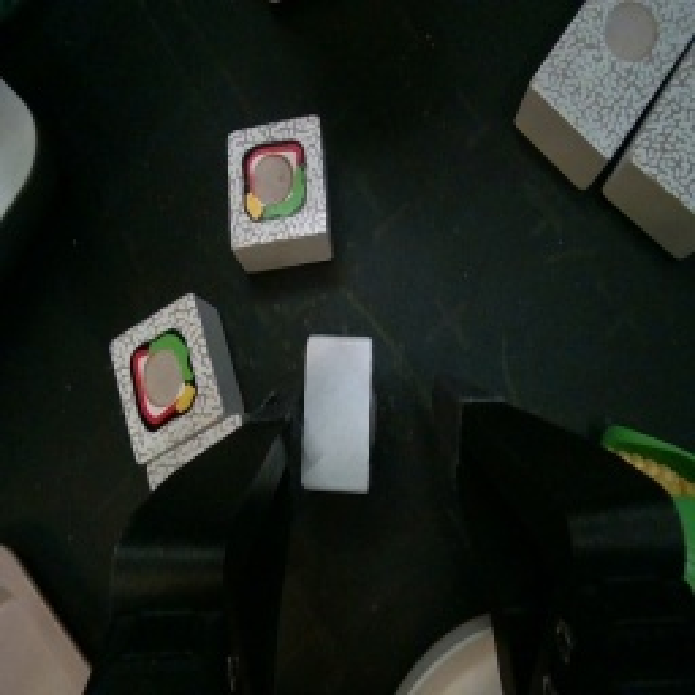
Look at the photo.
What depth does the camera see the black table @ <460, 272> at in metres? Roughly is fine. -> 0.17 m
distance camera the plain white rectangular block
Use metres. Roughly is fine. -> 0.13 m
